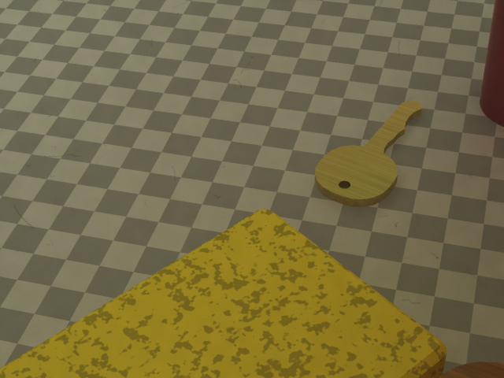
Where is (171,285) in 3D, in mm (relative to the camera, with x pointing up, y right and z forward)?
(-25, -21, 236)

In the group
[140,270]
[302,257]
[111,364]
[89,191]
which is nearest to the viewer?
[111,364]

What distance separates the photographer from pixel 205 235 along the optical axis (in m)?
0.294

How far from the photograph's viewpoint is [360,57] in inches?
14.43

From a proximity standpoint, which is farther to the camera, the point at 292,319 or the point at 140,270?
the point at 140,270

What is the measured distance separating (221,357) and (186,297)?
0.022m

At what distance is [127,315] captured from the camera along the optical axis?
22.9 centimetres

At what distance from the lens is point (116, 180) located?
0.316 meters

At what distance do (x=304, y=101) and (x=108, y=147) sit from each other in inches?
3.02

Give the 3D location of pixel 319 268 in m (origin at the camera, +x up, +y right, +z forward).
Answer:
(-0.021, 0.018, 0.238)

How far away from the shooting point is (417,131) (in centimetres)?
33.0

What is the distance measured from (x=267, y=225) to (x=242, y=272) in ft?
0.062

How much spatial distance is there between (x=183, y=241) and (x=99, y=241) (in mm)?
28

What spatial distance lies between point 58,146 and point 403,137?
0.414 ft

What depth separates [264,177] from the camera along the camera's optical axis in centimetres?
31.4

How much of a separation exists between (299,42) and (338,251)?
0.122m

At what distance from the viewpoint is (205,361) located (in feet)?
0.712

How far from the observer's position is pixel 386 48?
371mm

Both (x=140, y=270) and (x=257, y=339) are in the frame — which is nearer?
(x=257, y=339)

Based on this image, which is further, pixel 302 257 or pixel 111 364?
pixel 302 257

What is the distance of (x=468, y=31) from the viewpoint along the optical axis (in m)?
0.377

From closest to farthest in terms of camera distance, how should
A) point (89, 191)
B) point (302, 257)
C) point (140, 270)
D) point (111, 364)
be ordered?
1. point (111, 364)
2. point (302, 257)
3. point (140, 270)
4. point (89, 191)

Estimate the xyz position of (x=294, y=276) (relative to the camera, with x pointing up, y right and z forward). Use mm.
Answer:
(-23, 11, 236)
